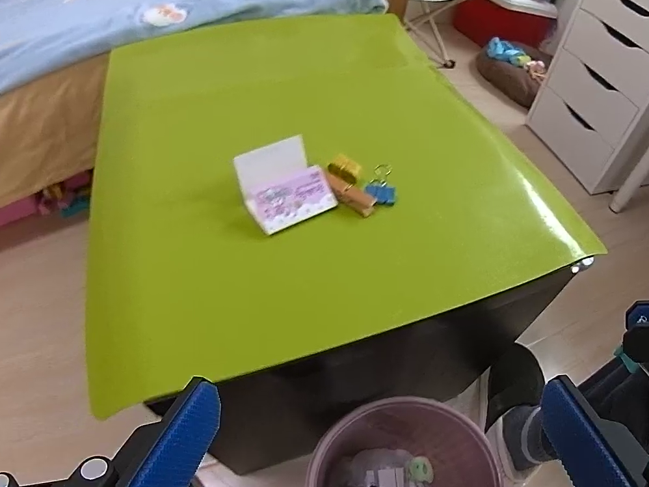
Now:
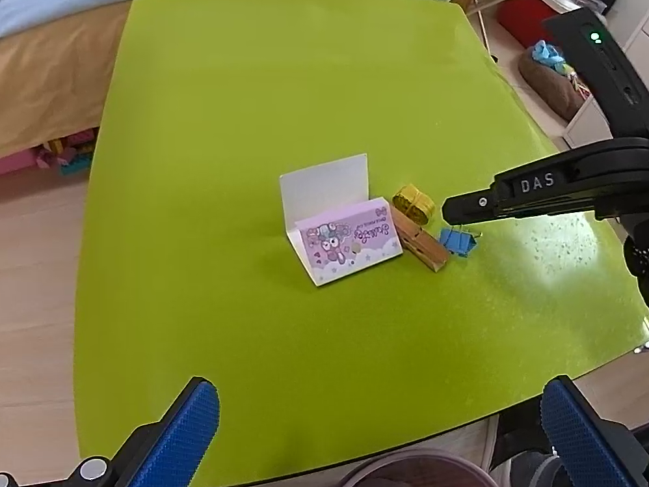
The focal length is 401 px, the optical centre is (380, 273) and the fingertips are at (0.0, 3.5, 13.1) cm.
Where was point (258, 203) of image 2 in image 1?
[223, 187]
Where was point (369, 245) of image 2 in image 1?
[308, 200]
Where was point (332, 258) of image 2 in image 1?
[279, 212]
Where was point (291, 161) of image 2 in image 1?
[244, 148]
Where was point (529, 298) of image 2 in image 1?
[452, 231]
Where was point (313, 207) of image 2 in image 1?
[263, 179]
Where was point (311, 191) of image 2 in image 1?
[259, 166]
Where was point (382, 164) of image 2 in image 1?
[320, 145]
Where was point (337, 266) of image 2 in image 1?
[283, 218]
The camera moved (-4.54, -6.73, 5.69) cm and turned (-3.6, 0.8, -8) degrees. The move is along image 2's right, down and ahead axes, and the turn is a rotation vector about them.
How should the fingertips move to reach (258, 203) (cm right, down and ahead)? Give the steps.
In image 1: (223, 187)
Lens distortion: too large to triangulate
Depth ≈ 26.2 cm
Right of the camera ≈ -8.4 cm
Down from the camera ≈ -4.8 cm
Offset = (right, down, depth) - fingertips = (-8.4, -4.8, 26.2) - (0.0, 3.5, 13.1) = (-8.4, -8.3, 13.1) cm
If I closed now, would that point be between the fingertips? no
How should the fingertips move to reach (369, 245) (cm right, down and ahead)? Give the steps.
In image 1: (308, 200)
Lens distortion: small
Without the rotation = (308, 200) rotated by (3.6, -0.8, 8) degrees = (314, 164)
Parallax in y = 164 - 245 = -81 px
Pixels from centre = 164 - 273 = -109 px
Depth = (focal length · move down - pixels from centre · move ahead) / parallax = (401 · (-6.73) - (-109) · 5.69) / (-81) = (-2698.73 - (-620.21)) / (-81) = -2078.52 / (-81) = 25.7 cm
Right of the camera = (x - centre x) · depth / focal length = (369 - 380) · 25.7 / 401 = -0.7 cm
Down from the camera = (y - centre y) · depth / focal length = (245 - 273) · 25.7 / 401 = -1.8 cm
Offset = (right, down, depth) - fingertips = (-0.7, -1.8, 25.7) - (0.0, 3.5, 13.1) = (-0.7, -5.3, 12.6) cm
If I closed now, would that point be between the fingertips? no
